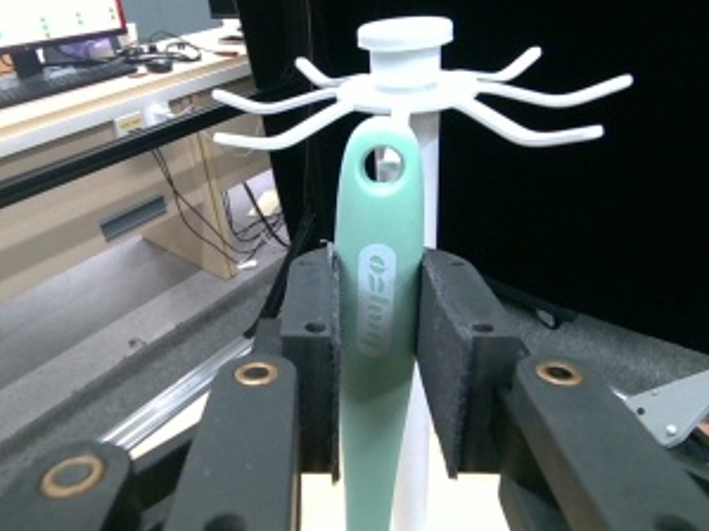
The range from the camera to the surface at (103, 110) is 51.8 inches.
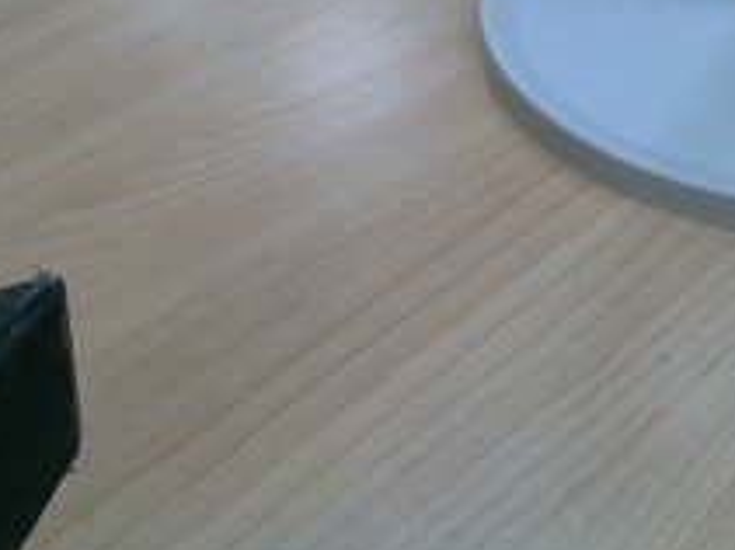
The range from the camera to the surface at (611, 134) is 9.6 inches.
